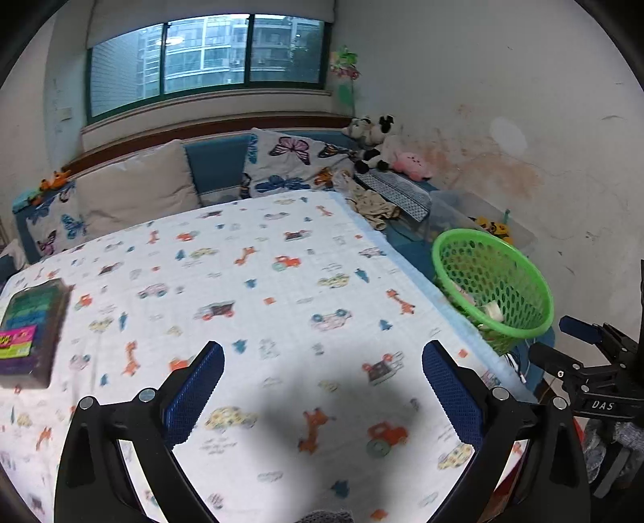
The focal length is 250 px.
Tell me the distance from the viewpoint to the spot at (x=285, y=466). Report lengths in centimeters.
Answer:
17.3 cm
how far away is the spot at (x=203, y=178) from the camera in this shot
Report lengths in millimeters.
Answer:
1077 mm
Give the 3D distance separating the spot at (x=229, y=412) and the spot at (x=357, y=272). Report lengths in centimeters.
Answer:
27.1 cm
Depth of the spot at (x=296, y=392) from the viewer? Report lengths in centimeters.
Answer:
23.4 cm
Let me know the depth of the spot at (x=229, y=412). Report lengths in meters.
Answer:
0.207 m
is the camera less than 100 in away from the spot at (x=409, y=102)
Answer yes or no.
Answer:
yes
